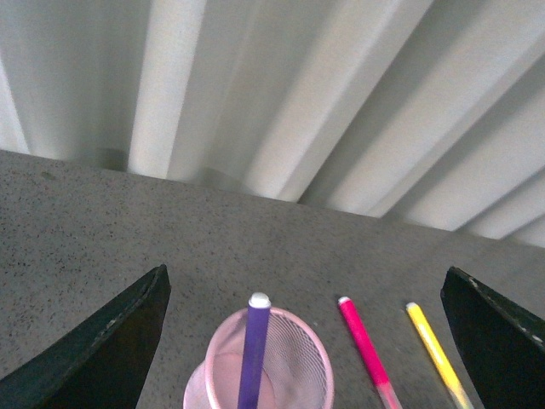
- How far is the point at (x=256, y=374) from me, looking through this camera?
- 9.2 inches
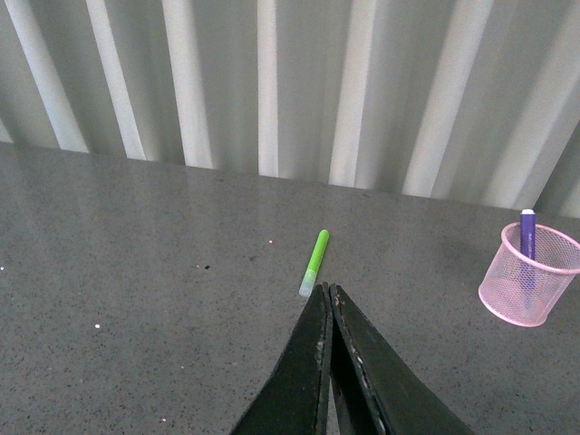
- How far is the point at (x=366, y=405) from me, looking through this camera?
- 2.5 inches
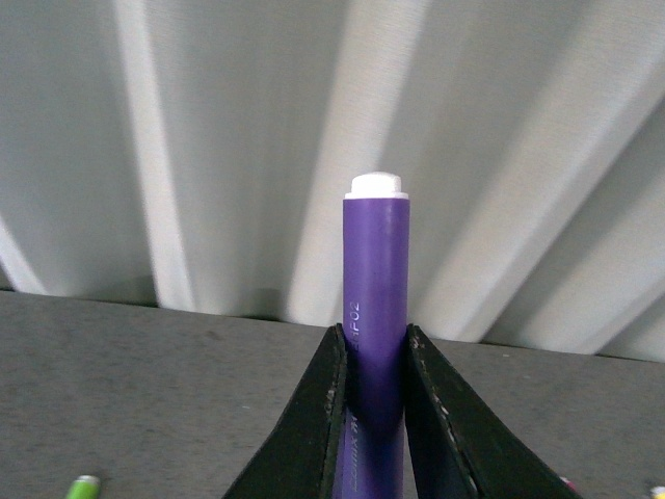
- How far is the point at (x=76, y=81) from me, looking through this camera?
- 11.7 inches
